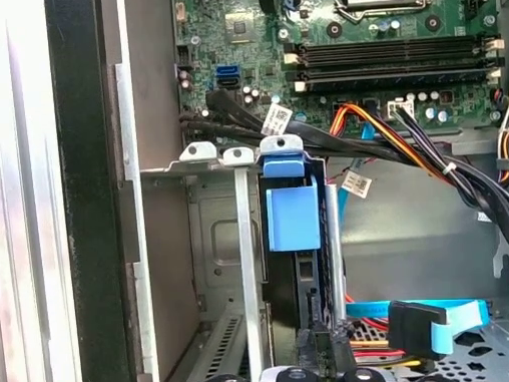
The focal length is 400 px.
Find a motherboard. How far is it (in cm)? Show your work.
Location: (308, 29)
Edges: (176, 38), (499, 38)
Apparent size = 499 - 176 = 323 px
True size ≈ 23.8 cm
Distance from the camera = focal length · true size / apparent size = 400 · 23.8 / 323 = 29.5 cm
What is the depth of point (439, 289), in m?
0.33
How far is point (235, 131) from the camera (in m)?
0.25
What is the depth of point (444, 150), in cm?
31.2
